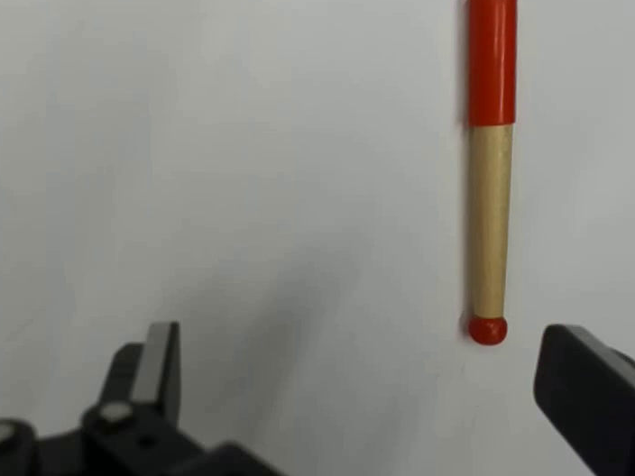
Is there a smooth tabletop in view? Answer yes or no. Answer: yes
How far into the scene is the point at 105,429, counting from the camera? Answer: 107 millimeters
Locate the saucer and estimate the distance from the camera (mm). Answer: No saucer in view, so I can't say.
